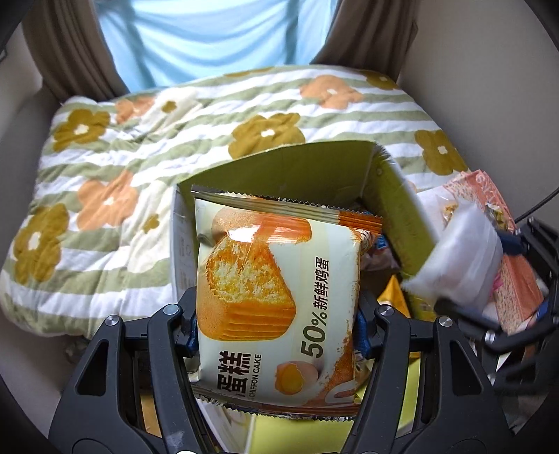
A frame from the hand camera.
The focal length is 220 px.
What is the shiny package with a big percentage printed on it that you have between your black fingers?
It is a packet of chiffon cake.

hey which is further back, pixel x=354, y=153 or pixel x=317, y=247
Reply in plain English.
Of the two, pixel x=354, y=153 and pixel x=317, y=247, the farther is pixel x=354, y=153.

does pixel x=276, y=108 sit further than 40 cm away from the lens
yes

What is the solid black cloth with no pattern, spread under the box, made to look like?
It isn't solid black; it's floral and striped.

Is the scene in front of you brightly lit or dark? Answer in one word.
Bright

Pixel x=451, y=172 or the green carton located at x=315, y=168: which one is nearer the camera? Reply in plain English.
Comparing how far pixel x=451, y=172 and the green carton located at x=315, y=168 are from the camera, the nearer is the green carton located at x=315, y=168.

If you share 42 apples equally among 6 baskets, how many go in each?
Each basket gets 7 apples.

